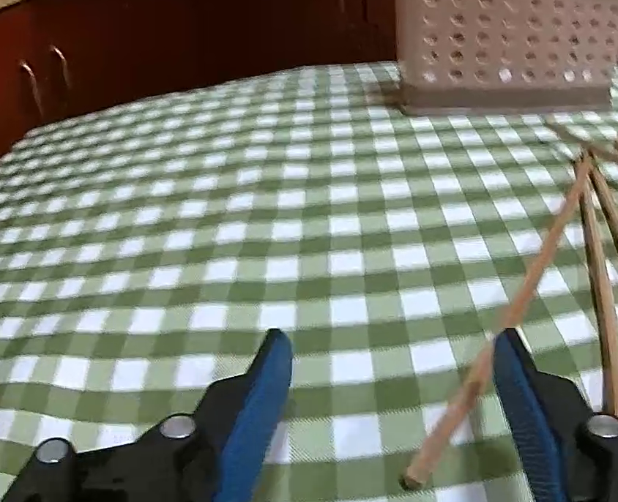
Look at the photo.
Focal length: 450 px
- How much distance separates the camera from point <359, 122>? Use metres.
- 0.320m.
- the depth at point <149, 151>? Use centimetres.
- 33.2cm.
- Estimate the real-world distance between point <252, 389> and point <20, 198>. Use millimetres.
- 311mm.
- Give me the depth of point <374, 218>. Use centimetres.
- 22.5cm.
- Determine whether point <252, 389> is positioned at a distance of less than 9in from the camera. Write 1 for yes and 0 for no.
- 1
